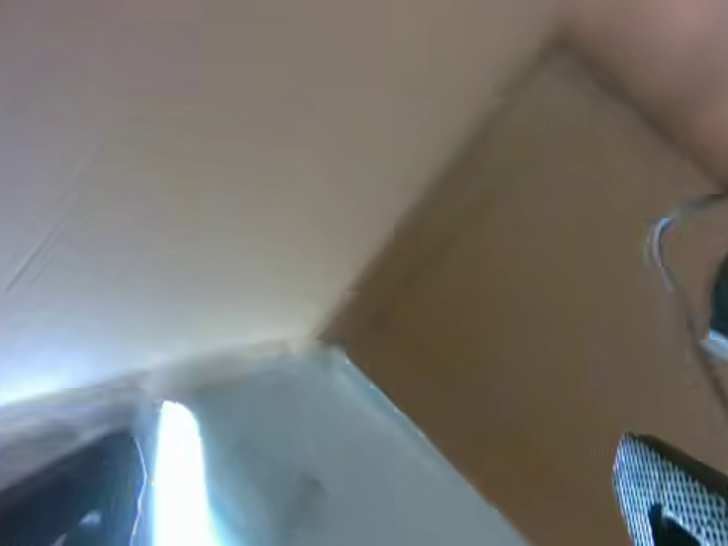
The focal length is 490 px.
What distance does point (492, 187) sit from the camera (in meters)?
0.923

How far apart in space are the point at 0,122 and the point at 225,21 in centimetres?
15.3

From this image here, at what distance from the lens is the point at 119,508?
8.8 centimetres

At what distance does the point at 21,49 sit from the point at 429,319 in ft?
2.663

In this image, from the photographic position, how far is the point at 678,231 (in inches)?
32.87

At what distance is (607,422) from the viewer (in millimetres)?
899

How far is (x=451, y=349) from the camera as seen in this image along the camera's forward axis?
979 mm

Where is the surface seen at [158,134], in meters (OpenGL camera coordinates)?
(-0.152, 0.103, -0.372)

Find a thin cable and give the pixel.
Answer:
[658, 255]

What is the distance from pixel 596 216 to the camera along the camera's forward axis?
875mm

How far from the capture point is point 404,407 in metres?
1.020

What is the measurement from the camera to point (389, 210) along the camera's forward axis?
0.825 metres

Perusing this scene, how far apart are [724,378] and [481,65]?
2.254ft

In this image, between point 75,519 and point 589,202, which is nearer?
point 75,519

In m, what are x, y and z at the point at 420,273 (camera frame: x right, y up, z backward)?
(0.116, -0.001, -0.983)

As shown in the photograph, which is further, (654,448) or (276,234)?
(276,234)

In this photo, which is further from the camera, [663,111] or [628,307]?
[628,307]

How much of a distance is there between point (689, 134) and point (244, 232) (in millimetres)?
720
